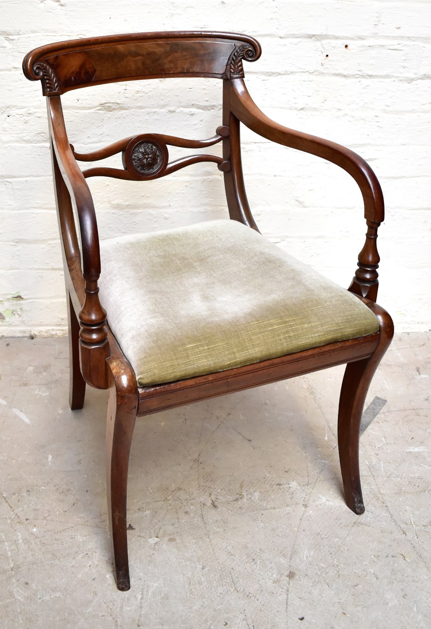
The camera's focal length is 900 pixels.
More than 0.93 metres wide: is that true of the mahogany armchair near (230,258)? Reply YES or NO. NO
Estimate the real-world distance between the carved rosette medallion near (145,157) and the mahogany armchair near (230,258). 0.29 metres
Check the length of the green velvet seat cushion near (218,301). 0.49 metres
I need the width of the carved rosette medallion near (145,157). 0.09 metres
